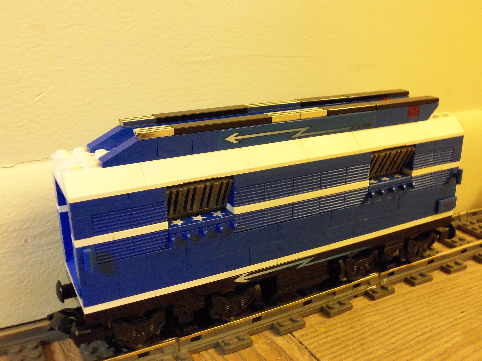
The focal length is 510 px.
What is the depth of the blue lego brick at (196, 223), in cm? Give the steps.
Opposite edges: (168, 227), (232, 214)
Real size ~ 3.0 cm
Size in pixels = sqrt((232 - 168)**2 + (227 - 214)**2) = 65 px
Depth = focal length * real size / size in pixels = 510 * 3.0 / 65 = 23.5 cm
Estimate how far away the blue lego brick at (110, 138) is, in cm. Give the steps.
Opposite edges: (90, 152), (131, 127)
Real size ~ 2.2 cm
Size in pixels = sqrt((131 - 90)**2 + (152 - 127)**2) = 48 px
Depth = focal length * real size / size in pixels = 510 * 2.2 / 48 = 23.4 cm
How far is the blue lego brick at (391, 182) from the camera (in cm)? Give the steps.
Opposite edges: (368, 185), (410, 176)
Real size ~ 2.3 cm
Size in pixels = sqrt((410 - 368)**2 + (185 - 176)**2) = 43 px
Depth = focal length * real size / size in pixels = 510 * 2.3 / 43 = 27.3 cm
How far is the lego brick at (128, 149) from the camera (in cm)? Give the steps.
Opposite edges: (98, 158), (157, 149)
Real size ~ 2.5 cm
Size in pixels = sqrt((157 - 98)**2 + (158 - 149)**2) = 60 px
Depth = focal length * real size / size in pixels = 510 * 2.5 / 60 = 21.2 cm
